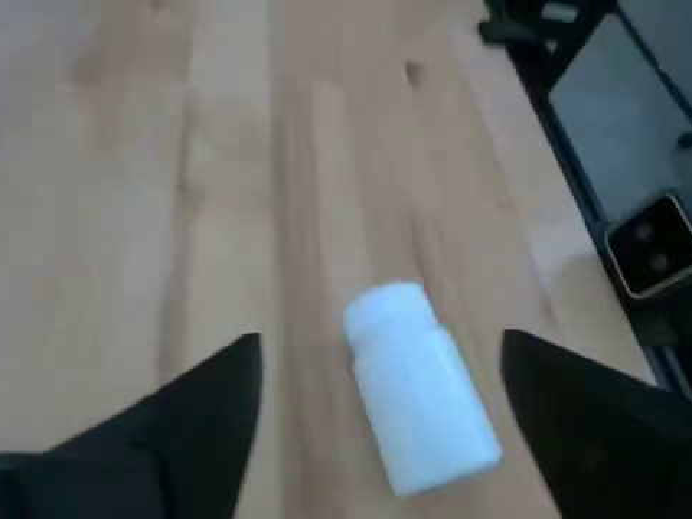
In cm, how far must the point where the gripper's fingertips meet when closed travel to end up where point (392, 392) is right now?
6.6

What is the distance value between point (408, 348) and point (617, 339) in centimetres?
13.3

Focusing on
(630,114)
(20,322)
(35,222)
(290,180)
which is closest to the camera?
(20,322)

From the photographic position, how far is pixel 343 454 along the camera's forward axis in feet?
0.59

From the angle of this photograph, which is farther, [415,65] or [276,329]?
[415,65]

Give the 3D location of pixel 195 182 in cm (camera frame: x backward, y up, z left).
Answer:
(-23.3, 3.9, 7.6)

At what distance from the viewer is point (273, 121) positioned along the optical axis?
10.53 inches

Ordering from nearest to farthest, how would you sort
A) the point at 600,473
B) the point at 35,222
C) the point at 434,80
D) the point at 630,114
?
the point at 600,473 < the point at 35,222 < the point at 434,80 < the point at 630,114

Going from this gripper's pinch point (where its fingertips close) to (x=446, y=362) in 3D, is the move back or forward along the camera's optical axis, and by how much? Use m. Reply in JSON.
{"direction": "forward", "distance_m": 0.062}

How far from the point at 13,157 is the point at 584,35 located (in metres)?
0.63

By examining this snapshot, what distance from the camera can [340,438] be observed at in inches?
7.21

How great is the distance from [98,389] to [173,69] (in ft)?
0.62

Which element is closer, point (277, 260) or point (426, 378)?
point (426, 378)

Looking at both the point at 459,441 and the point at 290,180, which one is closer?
the point at 459,441

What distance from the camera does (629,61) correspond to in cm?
209.4

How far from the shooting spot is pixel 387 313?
0.18 metres

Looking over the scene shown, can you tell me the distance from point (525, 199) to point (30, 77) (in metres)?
0.28

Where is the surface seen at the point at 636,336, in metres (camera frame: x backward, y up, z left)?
(-0.242, -0.040, -0.149)

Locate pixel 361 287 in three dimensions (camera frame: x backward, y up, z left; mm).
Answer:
(-222, -13, -7)

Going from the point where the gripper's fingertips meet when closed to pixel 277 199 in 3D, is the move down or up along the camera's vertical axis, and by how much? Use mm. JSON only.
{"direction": "up", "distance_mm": 51}

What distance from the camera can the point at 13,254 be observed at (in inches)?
7.56

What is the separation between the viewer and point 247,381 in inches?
3.55

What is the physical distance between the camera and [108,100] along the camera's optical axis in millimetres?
248

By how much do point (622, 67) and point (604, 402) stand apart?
2.45 m

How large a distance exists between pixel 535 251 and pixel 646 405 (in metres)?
0.20

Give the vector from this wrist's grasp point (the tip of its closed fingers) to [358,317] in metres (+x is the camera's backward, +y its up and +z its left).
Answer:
(-0.081, -0.004, 0.003)

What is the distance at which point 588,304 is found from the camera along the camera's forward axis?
0.25 m
